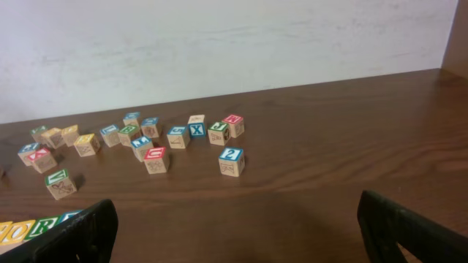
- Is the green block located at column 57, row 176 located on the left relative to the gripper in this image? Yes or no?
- Yes.
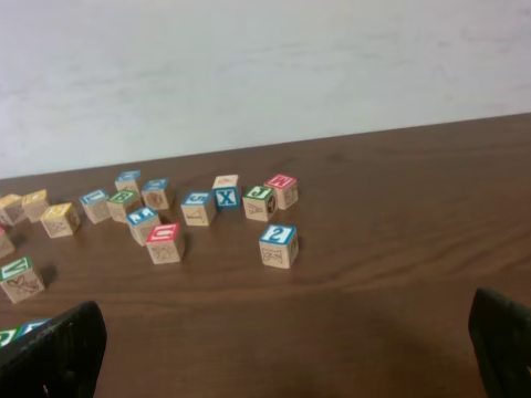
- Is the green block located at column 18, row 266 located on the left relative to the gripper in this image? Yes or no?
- Yes.
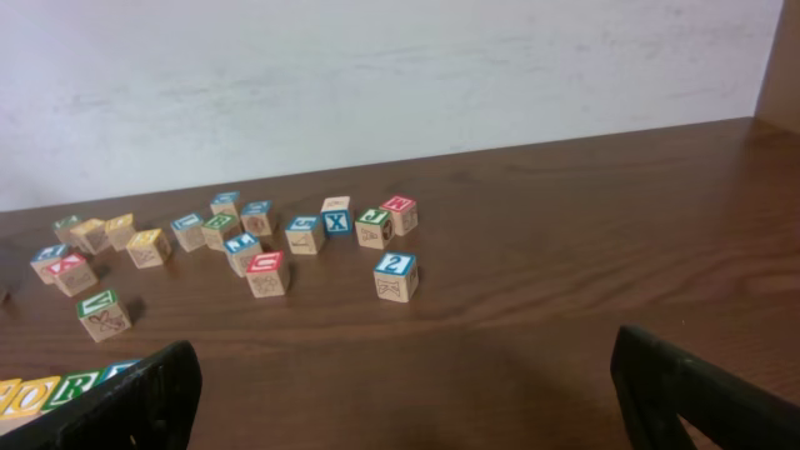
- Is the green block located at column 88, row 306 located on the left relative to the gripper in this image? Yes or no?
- Yes.
